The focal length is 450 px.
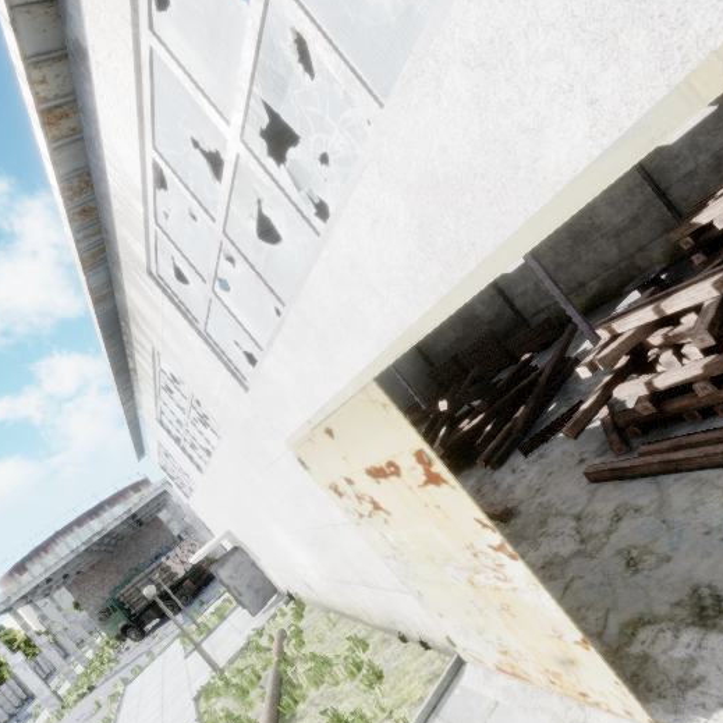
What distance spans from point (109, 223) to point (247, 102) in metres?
4.03

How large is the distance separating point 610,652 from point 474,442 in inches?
356

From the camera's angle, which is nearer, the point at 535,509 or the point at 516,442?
the point at 535,509

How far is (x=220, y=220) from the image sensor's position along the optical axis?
13.7ft

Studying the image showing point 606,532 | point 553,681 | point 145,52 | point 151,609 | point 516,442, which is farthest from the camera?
point 151,609

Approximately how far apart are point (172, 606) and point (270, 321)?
75.7 ft

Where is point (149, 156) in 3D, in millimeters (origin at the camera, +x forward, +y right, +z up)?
(4455, -1994, 1926)

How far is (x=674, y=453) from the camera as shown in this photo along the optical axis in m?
6.18

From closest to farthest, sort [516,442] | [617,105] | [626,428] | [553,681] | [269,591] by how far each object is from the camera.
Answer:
[617,105] → [553,681] → [626,428] → [516,442] → [269,591]

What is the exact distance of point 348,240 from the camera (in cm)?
298

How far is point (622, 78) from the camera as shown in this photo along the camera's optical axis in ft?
5.04

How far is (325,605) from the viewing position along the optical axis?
11.2 m

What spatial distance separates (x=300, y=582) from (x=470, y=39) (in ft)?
41.6

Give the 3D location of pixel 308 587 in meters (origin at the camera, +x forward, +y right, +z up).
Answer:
(11.43, -1.36, -5.92)

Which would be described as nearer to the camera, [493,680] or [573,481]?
[493,680]

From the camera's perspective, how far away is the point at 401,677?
22.3 feet

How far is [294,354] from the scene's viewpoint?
4.47m

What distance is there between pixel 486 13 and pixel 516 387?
42.2ft

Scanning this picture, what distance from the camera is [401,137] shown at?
228 centimetres

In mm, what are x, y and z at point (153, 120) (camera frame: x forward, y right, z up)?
(4087, -1786, 2074)

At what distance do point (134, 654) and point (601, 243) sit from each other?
3548 cm

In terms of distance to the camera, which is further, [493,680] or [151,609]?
[151,609]

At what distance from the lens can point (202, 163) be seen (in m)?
7.14
